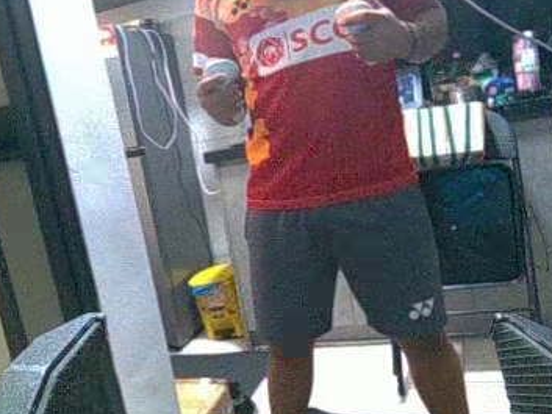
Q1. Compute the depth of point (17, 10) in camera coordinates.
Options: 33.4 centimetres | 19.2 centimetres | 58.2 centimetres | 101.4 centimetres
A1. 101.4 centimetres

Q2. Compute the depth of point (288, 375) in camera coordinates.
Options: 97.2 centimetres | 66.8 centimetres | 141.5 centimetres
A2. 141.5 centimetres

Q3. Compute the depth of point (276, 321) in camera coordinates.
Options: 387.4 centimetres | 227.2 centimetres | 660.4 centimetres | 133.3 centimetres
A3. 133.3 centimetres

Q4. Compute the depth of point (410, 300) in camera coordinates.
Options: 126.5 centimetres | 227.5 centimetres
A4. 126.5 centimetres

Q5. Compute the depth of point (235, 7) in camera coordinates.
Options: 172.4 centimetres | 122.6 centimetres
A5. 122.6 centimetres

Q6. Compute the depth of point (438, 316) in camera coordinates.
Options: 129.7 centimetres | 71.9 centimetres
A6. 129.7 centimetres

